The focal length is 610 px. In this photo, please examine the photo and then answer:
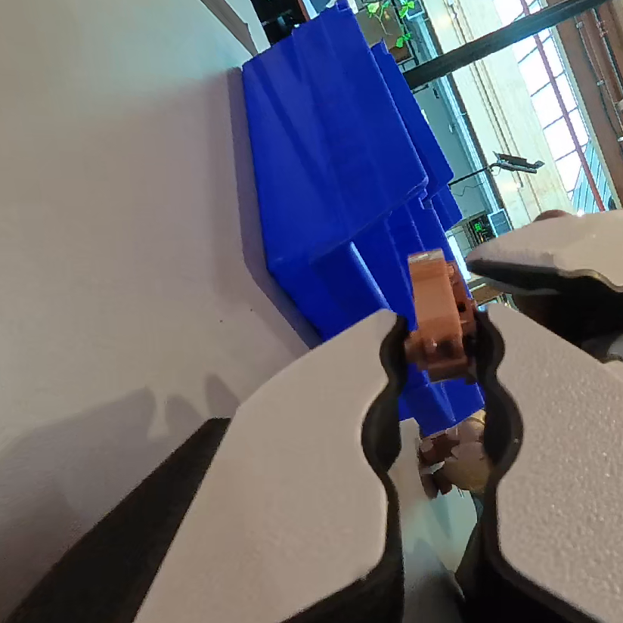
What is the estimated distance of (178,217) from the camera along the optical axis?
0.899ft

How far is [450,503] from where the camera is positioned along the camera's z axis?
1.904 feet

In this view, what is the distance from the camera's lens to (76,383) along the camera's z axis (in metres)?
0.17

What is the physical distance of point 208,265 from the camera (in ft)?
0.93

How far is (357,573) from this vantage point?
69 millimetres

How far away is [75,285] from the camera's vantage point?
18.6 centimetres

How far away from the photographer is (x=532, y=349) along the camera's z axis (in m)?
0.10

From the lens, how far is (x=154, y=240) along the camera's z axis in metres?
0.24
